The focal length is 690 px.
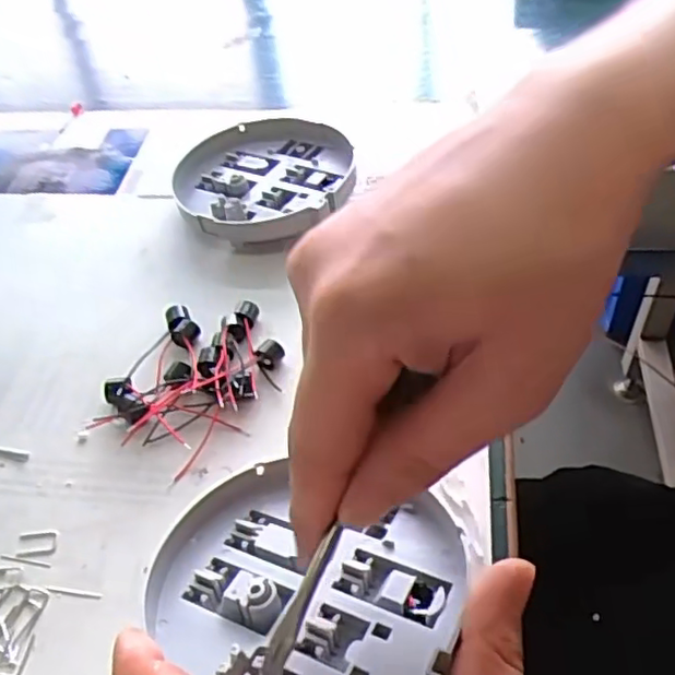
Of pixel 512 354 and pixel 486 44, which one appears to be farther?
pixel 486 44

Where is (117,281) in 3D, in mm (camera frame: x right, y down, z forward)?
(-141, -36, 443)

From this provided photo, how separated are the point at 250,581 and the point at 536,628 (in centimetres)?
30.4

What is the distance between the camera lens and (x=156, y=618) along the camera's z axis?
22.9cm

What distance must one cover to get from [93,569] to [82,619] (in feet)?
0.063

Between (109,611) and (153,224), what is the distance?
0.817 feet

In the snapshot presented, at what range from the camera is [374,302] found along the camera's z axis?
167 millimetres

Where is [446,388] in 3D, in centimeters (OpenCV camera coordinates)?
(2.8, 1.3, 18.1)

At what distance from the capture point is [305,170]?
1.321 ft

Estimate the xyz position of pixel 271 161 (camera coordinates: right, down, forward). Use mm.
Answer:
(-39, -105, 414)

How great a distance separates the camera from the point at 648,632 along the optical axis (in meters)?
0.446

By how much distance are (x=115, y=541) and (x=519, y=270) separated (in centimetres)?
19.4

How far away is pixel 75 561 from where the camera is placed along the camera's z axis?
26.7cm

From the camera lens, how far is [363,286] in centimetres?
16.7

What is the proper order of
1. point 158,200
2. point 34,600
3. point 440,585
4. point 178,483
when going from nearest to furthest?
point 440,585, point 34,600, point 178,483, point 158,200

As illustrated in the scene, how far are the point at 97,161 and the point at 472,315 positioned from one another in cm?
36.4

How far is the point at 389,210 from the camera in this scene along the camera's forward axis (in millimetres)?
181

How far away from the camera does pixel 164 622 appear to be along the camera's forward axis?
0.228m

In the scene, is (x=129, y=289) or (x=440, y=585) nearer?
(x=440, y=585)

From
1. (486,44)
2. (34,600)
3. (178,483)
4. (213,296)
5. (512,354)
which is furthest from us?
(486,44)

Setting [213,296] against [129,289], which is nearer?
[213,296]

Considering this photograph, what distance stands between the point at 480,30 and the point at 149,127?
2.122 ft

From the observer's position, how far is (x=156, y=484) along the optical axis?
288 mm
